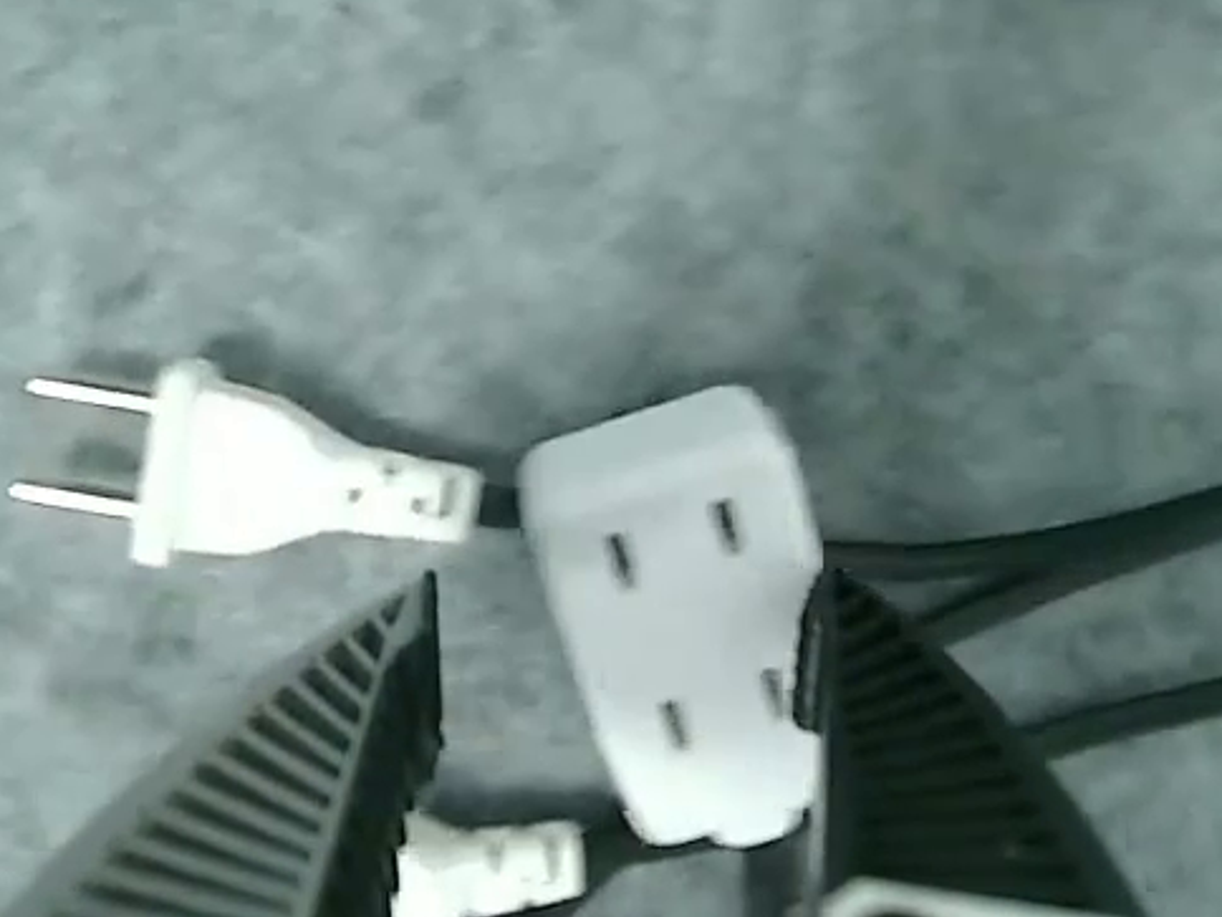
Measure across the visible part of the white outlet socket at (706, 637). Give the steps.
True size ~ 5.6 cm
Edge pixels: (634, 412), (772, 840)
Size in the image = sqrt((772 - 634)**2 + (840 - 412)**2) = 450 px
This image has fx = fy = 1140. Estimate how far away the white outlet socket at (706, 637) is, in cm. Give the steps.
Depth = focal length * true size / size in the image = 1140 * 5.6 / 450 = 14.2 cm
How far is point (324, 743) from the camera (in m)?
0.097
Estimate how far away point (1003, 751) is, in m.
0.095
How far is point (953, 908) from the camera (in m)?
0.075
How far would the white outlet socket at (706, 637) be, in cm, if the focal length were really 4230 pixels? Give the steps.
Depth = focal length * true size / size in the image = 4230 * 5.6 / 450 = 52.6 cm
